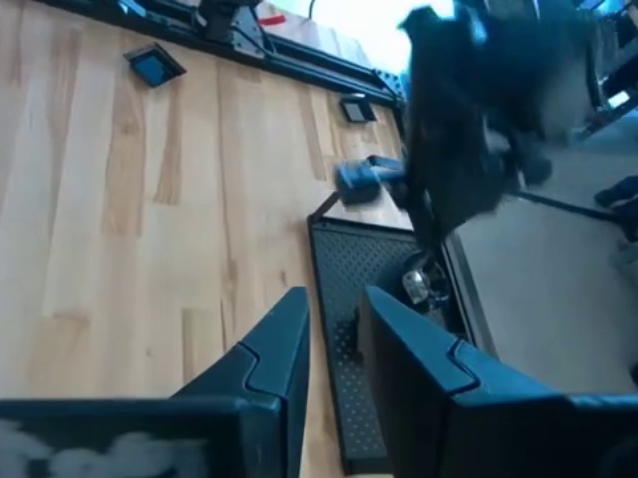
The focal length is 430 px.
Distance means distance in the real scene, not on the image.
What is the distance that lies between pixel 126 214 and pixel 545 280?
240.9cm

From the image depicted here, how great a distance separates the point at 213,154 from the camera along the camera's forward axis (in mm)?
577

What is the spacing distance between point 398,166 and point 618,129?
15.385 feet

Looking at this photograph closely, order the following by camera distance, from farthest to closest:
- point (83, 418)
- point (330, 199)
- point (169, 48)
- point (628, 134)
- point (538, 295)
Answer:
point (628, 134)
point (538, 295)
point (169, 48)
point (330, 199)
point (83, 418)

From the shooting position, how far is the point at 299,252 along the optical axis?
1.891 feet

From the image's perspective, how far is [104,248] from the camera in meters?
0.449

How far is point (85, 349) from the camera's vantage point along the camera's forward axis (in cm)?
39.8

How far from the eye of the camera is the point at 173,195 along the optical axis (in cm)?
52.0

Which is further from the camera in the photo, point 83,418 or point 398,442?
point 398,442

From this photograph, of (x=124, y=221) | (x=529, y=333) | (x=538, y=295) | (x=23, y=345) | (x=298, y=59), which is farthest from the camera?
(x=538, y=295)

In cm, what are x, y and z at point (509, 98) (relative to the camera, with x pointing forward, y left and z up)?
(28.8, -12.5, 9.2)

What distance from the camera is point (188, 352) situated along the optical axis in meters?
0.445

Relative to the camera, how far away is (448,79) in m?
0.308

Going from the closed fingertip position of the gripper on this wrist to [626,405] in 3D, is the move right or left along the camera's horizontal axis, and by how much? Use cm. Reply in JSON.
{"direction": "right", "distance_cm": 1.9}

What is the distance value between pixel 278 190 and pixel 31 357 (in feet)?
1.153

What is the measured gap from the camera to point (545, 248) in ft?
8.338

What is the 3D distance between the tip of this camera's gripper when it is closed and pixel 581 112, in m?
0.261

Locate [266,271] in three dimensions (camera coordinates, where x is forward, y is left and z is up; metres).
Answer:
(0.537, 0.065, -0.040)

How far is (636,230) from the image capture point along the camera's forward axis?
3199 millimetres

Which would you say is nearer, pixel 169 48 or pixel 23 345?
pixel 23 345

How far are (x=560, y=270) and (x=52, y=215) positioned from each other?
8.738 ft

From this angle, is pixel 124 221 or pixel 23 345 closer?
pixel 23 345

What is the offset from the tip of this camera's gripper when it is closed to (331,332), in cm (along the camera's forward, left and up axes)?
(43.0, -0.8, -9.8)

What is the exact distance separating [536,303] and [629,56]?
1854 millimetres

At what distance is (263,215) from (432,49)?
1.065ft

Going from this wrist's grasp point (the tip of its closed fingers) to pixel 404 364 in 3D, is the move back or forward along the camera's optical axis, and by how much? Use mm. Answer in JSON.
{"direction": "back", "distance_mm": 33}

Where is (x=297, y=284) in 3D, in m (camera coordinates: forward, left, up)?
(0.551, 0.028, -0.058)
